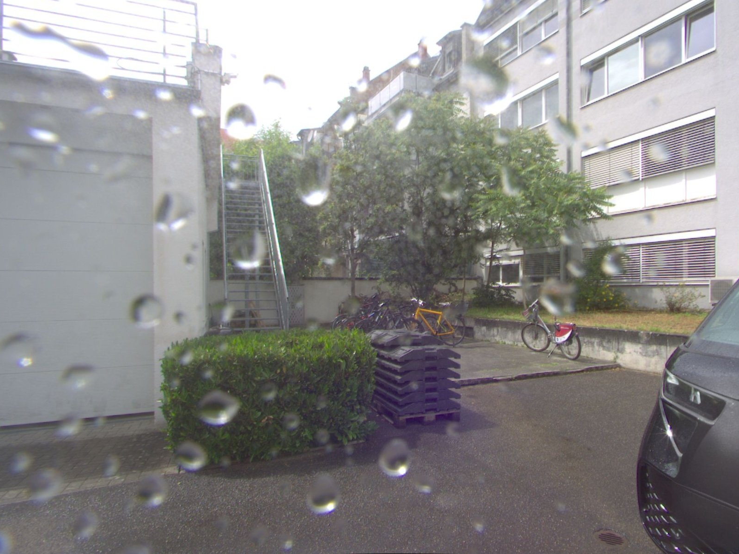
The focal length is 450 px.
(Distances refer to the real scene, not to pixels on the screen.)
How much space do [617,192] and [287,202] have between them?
11.5 meters

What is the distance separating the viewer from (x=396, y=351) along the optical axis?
5.28 meters

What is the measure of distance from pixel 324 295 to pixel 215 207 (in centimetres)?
721

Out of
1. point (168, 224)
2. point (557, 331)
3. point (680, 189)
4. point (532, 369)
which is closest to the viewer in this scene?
point (168, 224)

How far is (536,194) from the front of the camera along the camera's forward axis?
12298 mm

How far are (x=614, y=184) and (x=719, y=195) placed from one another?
3.22m

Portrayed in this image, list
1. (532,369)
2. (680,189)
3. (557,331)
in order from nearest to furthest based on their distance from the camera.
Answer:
(532,369), (557,331), (680,189)

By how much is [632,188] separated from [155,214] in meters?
13.7

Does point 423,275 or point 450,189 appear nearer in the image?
point 450,189

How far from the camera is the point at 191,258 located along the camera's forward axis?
581cm

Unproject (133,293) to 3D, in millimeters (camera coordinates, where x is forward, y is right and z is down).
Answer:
(6259, -3141, 219)

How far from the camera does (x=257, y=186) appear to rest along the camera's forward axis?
1394 cm

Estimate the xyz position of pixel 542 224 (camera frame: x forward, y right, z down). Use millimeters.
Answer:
(11994, 4681, -1361)

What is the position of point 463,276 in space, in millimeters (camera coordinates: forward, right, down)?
(17454, 3692, -23)

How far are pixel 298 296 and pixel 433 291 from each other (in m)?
5.42

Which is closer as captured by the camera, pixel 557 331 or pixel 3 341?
pixel 3 341

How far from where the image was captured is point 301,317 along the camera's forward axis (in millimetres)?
16930

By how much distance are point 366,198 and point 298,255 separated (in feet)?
13.6

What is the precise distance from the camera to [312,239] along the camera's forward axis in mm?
17204

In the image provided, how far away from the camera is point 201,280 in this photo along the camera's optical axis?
19.1 feet

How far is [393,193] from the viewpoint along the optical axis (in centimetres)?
1323

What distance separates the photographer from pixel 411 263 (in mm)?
14928

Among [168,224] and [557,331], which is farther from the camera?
[557,331]
